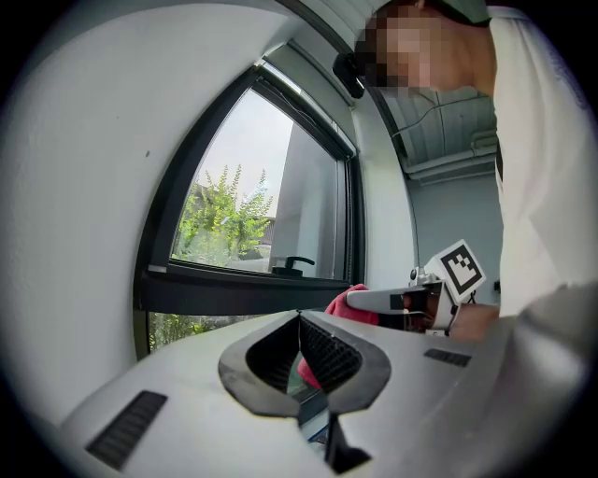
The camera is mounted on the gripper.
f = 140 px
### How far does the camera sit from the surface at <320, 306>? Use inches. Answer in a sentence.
The distance between the lens and the surface at <320, 306> is 19.2 inches.

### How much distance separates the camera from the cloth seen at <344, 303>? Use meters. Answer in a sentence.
In camera coordinates, the cloth seen at <344, 303> has a depth of 0.186 meters.

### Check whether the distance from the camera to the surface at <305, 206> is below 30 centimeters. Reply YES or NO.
NO

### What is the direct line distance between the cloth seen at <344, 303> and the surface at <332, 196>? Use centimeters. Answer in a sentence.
The cloth seen at <344, 303> and the surface at <332, 196> are 72.5 centimeters apart.

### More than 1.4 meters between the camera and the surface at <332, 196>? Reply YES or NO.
NO

